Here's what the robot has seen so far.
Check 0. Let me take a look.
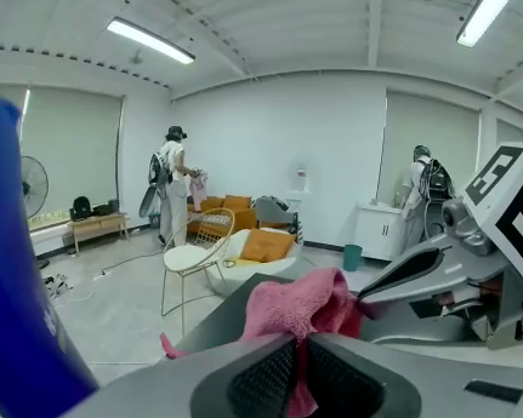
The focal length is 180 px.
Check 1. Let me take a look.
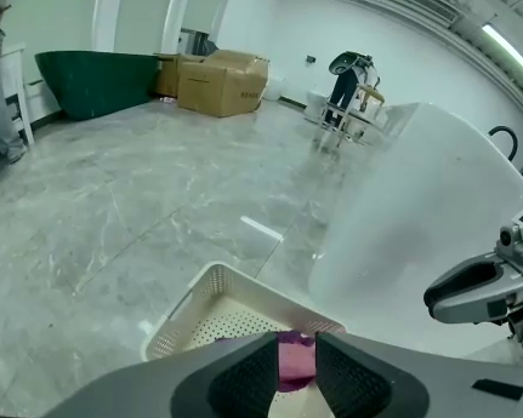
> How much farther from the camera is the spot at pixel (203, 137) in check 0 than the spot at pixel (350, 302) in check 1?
3.28 m
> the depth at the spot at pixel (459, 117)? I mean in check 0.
roughly 1.76 m
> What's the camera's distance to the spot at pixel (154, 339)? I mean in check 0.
roughly 1.00 m
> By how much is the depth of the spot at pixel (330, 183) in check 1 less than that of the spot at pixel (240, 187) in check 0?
2.17 m
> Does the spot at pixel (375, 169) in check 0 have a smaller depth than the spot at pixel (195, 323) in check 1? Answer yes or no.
no
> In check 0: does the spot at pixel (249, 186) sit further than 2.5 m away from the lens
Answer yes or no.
yes
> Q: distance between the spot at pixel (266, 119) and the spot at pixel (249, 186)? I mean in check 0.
roughly 1.17 m
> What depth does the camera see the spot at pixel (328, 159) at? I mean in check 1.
roughly 1.63 m
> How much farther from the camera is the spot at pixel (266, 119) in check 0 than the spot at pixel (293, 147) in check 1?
1.43 m
